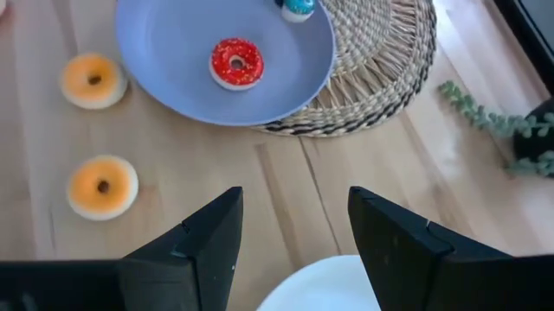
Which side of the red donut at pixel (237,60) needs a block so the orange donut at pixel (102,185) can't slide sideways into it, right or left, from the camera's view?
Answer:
left
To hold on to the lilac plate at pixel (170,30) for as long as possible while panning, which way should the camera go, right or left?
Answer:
left
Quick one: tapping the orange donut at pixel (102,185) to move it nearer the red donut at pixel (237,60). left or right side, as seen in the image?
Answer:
left
